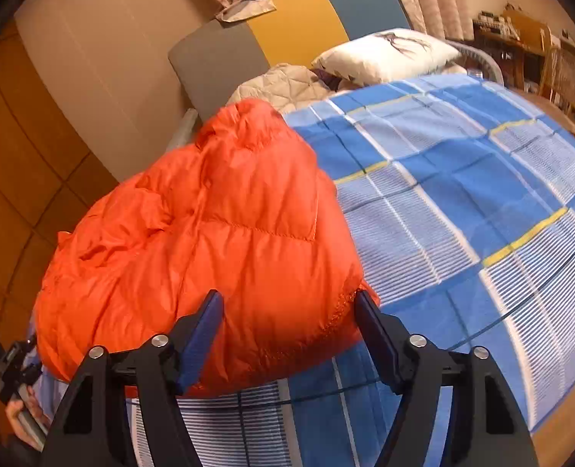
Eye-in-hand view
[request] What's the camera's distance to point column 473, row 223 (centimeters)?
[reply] I'd estimate 16.7 centimeters.
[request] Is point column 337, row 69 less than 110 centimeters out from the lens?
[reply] yes
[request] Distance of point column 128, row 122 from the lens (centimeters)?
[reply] Looks like 116.3 centimeters.
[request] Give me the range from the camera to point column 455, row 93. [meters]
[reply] Around 0.303 meters.
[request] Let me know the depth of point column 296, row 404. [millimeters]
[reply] 138 millimeters, roughly.
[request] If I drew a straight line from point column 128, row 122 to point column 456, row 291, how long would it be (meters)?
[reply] It's about 1.731 meters.
